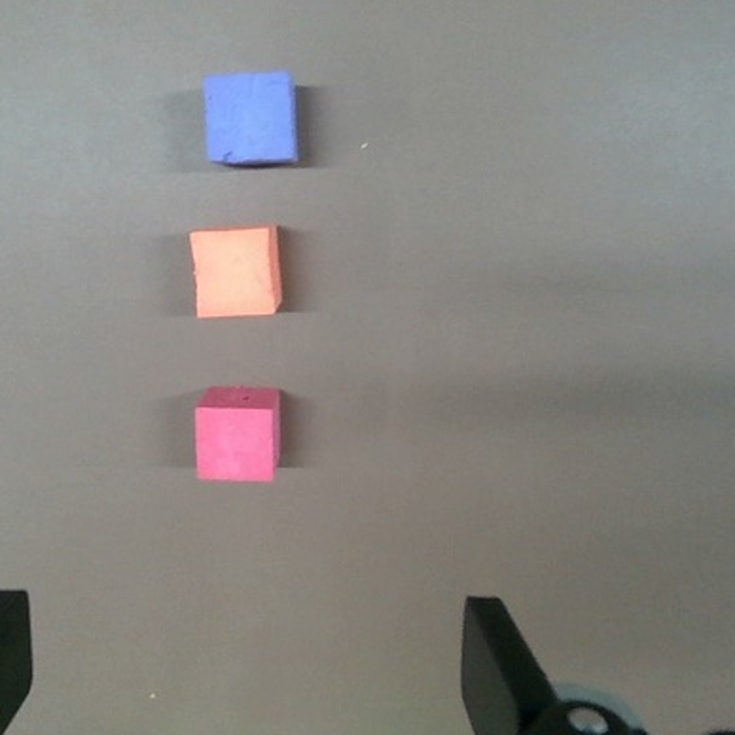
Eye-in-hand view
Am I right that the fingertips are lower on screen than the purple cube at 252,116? yes
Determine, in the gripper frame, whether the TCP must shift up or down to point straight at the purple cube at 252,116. up
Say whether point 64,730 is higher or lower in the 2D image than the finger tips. lower
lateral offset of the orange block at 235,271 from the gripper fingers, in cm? left by 3.3cm
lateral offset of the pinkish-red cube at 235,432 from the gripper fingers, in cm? left by 3.5cm
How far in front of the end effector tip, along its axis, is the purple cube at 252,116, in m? 0.369m
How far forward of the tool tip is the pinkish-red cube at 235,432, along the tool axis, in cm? 40.3cm
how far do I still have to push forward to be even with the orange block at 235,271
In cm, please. 38.1cm
